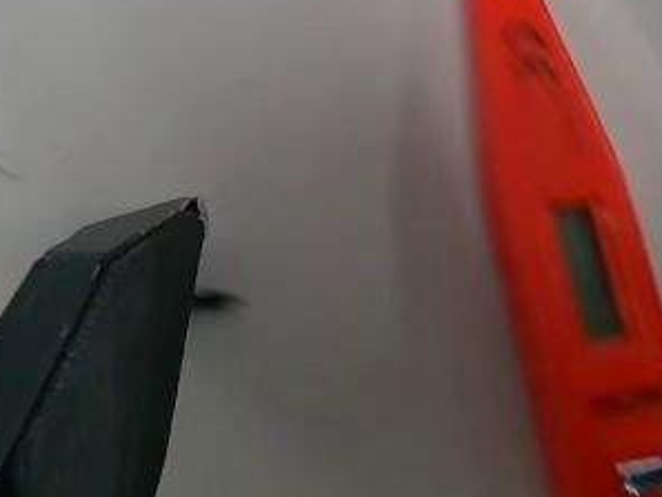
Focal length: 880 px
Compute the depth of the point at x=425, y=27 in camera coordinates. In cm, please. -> 11 cm
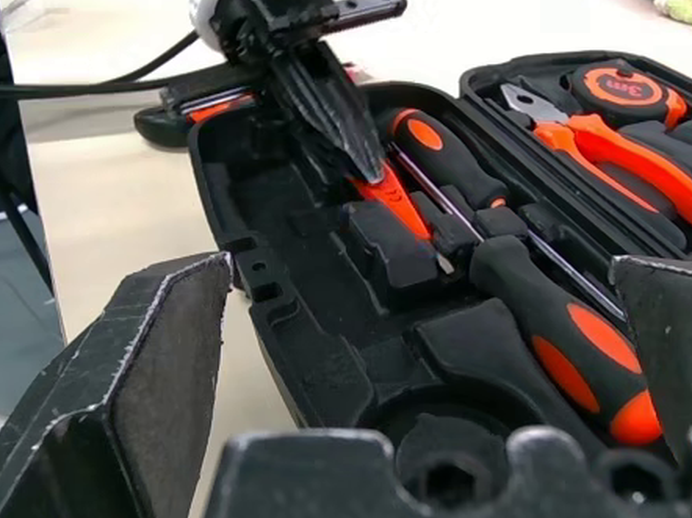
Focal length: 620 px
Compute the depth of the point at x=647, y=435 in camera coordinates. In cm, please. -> 17 cm
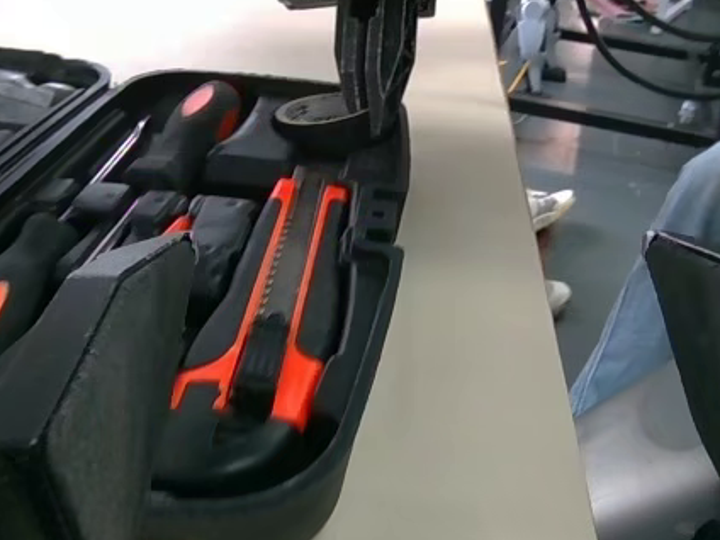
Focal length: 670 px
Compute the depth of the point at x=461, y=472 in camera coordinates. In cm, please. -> 17 cm
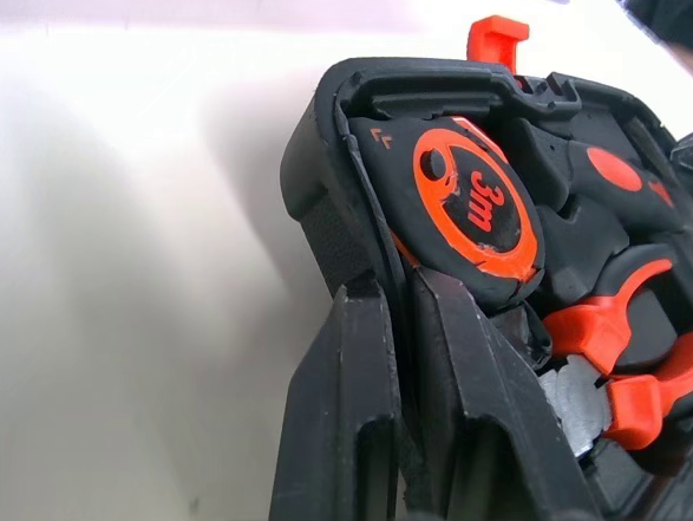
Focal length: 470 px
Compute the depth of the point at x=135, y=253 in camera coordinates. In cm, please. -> 12 cm
